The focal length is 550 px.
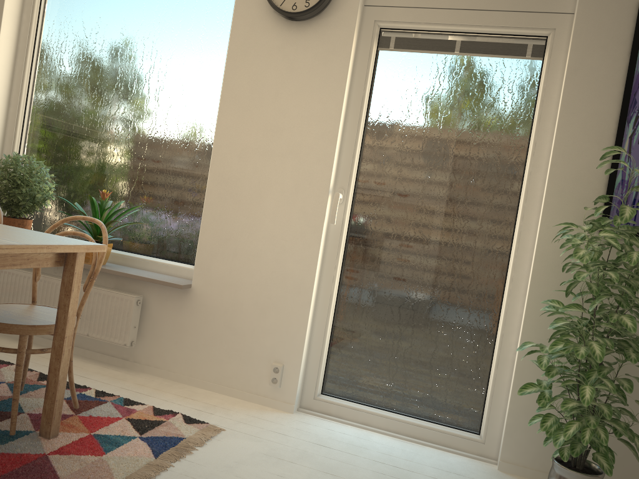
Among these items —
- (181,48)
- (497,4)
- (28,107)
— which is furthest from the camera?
(28,107)

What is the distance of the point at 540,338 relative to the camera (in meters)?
2.43

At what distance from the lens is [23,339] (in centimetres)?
205

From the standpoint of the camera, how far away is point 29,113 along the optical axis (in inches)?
138

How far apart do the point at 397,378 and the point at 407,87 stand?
144 cm

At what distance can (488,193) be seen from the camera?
262 centimetres

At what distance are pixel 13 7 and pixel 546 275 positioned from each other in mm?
3444

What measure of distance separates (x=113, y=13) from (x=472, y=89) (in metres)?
2.19

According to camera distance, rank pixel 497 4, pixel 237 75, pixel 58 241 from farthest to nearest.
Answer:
pixel 237 75 → pixel 497 4 → pixel 58 241

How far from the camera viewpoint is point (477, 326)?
8.60 feet

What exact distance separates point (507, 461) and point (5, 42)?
3661 millimetres

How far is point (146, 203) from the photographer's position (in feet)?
10.6

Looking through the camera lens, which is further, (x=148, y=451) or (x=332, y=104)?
(x=332, y=104)

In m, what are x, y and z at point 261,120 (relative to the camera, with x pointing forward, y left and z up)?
(2.84, 0.30, 0.59)

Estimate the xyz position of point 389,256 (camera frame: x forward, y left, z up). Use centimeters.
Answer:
(275, -35, -10)

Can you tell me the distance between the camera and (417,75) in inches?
107

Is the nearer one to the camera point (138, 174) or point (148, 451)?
point (148, 451)

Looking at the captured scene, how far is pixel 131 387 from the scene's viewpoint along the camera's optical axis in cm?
276

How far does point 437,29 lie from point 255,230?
4.39 feet

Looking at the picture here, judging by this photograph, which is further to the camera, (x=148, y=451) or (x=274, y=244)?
(x=274, y=244)

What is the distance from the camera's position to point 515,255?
8.36 feet

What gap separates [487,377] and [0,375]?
230 cm

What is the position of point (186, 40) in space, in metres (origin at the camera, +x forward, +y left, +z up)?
(3.18, 0.77, 1.12)
